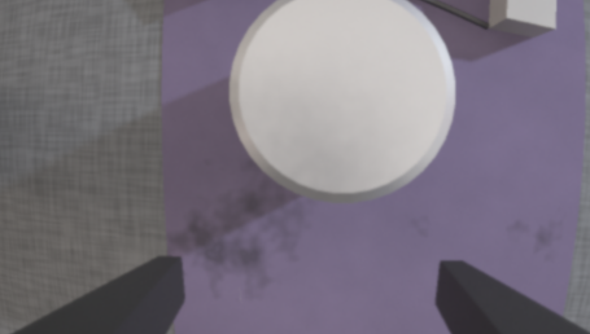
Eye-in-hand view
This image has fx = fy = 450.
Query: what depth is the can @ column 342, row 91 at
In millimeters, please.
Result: I'd estimate 139 mm.
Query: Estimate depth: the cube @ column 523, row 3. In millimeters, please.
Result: Looks like 205 mm.
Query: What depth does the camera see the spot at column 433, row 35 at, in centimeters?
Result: The depth is 13.6 cm.
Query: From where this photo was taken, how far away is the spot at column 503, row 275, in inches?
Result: 9.8 in or so.
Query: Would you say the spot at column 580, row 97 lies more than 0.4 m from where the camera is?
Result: no
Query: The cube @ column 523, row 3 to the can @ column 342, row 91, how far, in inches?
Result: My estimate is 5.4 in.
